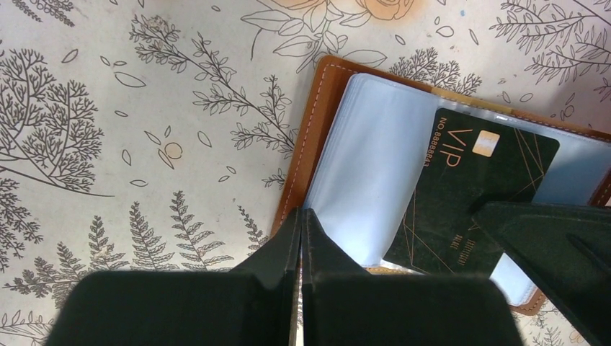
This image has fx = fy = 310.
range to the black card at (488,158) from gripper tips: 9.2cm
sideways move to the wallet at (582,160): right 12.7cm
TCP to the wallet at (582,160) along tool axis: 1.3cm
